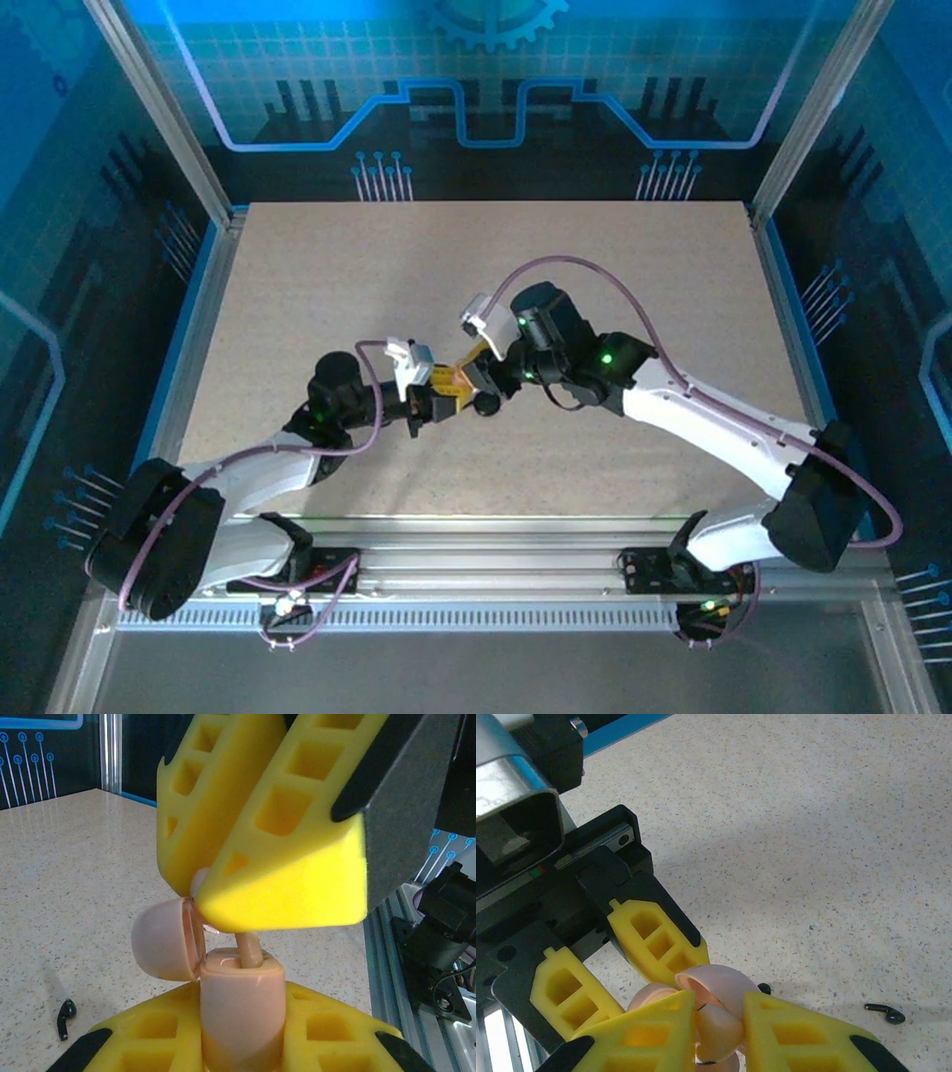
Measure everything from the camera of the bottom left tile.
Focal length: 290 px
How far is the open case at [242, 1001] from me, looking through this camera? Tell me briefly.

The open case at [242, 1001] is at a depth of 2.3 inches.

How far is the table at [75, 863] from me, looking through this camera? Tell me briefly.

The table at [75, 863] is at a depth of 18.0 inches.

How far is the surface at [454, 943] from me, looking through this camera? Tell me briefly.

The surface at [454, 943] is at a depth of 14.8 inches.

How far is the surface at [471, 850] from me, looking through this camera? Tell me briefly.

The surface at [471, 850] is at a depth of 13.7 inches.

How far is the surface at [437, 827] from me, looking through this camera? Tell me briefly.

The surface at [437, 827] is at a depth of 3.8 inches.

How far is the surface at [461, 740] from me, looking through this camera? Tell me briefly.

The surface at [461, 740] is at a depth of 3.0 inches.

